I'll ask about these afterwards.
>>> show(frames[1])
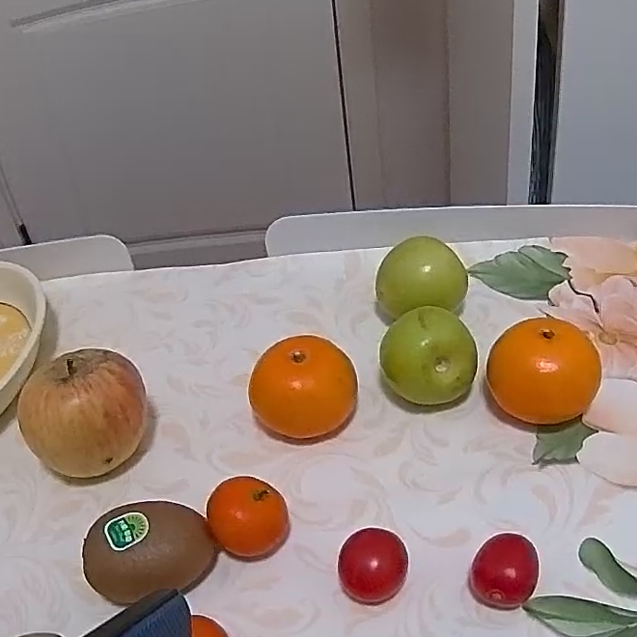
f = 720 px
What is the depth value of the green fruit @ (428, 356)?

roughly 377 mm

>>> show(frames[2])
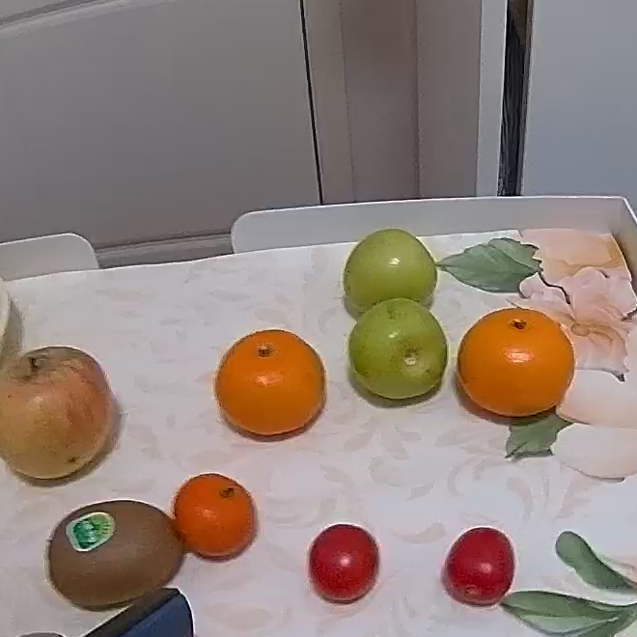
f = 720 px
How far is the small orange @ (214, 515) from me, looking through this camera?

roughly 314 mm

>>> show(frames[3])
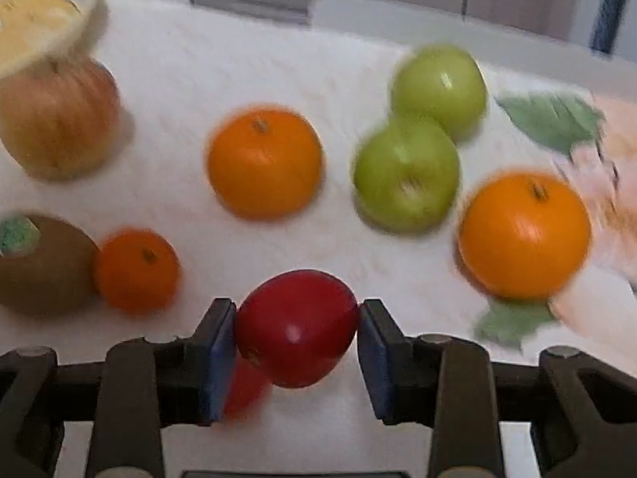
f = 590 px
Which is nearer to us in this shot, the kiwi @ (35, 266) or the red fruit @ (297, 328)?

the red fruit

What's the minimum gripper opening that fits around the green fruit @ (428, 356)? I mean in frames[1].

roughly 53 mm

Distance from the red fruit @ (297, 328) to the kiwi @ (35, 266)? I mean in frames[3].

roughly 156 mm

